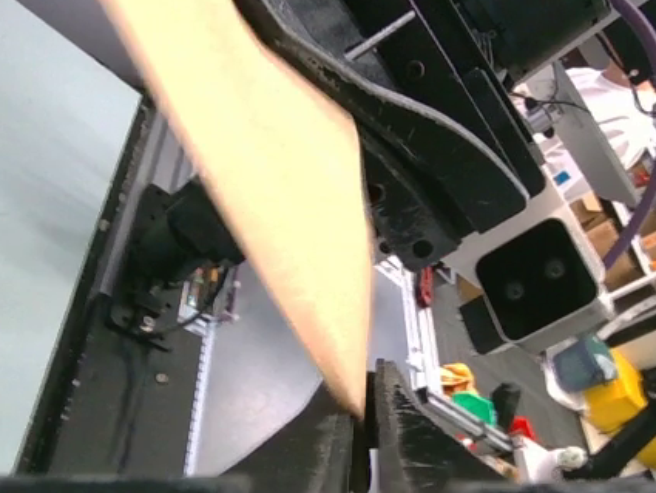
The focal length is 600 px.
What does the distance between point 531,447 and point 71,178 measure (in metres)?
0.875

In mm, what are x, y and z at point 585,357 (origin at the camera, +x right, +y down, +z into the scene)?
(1768, 759, 3968)

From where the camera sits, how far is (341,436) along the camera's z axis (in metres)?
0.093

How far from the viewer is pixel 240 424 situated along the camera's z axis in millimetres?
627

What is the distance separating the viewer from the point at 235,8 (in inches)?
5.64

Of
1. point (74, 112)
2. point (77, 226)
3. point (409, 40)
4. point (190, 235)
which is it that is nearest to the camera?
point (409, 40)

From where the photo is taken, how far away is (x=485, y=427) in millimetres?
1000

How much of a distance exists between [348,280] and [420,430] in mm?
40

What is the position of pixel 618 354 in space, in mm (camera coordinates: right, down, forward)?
(2138, 792, 4241)

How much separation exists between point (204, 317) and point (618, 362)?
4166 mm

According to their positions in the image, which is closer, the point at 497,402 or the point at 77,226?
the point at 77,226

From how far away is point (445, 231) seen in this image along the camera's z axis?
0.223 metres

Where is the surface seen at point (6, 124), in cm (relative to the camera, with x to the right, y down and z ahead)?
(-30.7, -11.6, 61.0)

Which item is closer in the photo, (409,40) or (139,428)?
(409,40)

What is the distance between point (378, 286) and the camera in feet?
3.343

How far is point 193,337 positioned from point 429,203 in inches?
18.66

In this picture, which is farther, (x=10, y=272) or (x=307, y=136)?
(x=10, y=272)

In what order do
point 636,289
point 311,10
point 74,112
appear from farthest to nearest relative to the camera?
point 636,289
point 74,112
point 311,10

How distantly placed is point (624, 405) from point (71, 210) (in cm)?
410.1

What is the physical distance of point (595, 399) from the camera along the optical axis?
399.6 centimetres

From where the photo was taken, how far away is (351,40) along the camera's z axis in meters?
0.184

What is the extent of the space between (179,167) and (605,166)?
742 millimetres

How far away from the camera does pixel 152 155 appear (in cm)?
74.8
